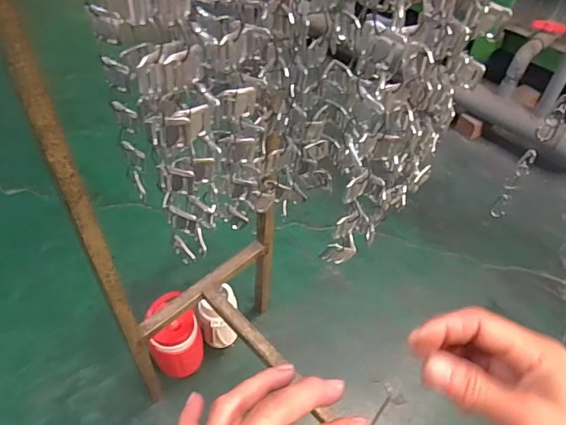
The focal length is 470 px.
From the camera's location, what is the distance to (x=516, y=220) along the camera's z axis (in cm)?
170.7

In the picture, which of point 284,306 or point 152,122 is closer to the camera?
point 152,122

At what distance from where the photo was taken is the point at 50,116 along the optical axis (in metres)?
0.526

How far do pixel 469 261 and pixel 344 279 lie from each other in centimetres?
47.3

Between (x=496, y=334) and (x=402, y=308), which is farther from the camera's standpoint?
(x=402, y=308)

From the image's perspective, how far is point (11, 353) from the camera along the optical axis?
4.074 feet

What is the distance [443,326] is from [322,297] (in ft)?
3.904

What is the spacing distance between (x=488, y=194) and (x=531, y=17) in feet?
2.432

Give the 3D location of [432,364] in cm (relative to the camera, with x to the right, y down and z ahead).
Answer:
(8.0, 8.2, 25.2)

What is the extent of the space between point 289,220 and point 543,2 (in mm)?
1307

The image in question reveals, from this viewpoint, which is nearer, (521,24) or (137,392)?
(137,392)

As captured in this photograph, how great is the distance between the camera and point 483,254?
1.624m

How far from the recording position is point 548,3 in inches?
71.09

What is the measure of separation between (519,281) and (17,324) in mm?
1500

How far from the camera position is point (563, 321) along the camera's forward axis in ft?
4.679

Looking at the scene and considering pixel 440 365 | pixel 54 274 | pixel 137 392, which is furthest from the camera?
pixel 54 274

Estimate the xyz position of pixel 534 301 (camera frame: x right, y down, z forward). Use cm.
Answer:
(78.4, 27.6, 146.2)

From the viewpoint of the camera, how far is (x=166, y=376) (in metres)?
1.169

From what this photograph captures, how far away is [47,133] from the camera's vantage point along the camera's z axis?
0.534m

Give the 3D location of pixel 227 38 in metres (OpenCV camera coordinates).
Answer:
(-0.042, -0.131, 0.353)

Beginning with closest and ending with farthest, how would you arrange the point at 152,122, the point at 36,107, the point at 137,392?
the point at 152,122, the point at 36,107, the point at 137,392

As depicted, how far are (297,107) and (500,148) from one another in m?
1.694

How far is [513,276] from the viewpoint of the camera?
150.5 cm
